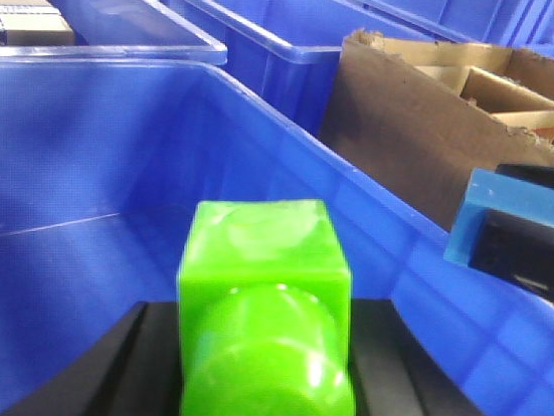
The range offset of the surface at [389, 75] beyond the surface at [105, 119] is 11.1 cm.
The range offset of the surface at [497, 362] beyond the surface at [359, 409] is 19.9 cm.
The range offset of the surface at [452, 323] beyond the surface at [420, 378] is 21.2 cm.
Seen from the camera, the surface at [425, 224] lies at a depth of 31.0 cm.
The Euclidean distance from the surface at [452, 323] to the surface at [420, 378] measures 22.9 cm.
